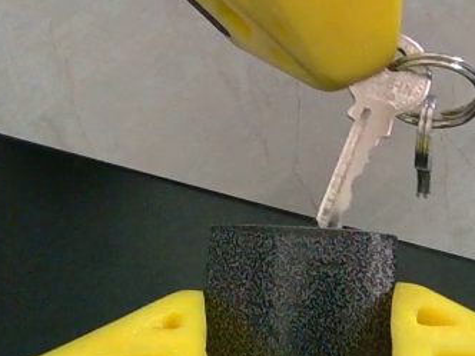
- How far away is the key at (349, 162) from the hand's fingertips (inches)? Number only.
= 1.2
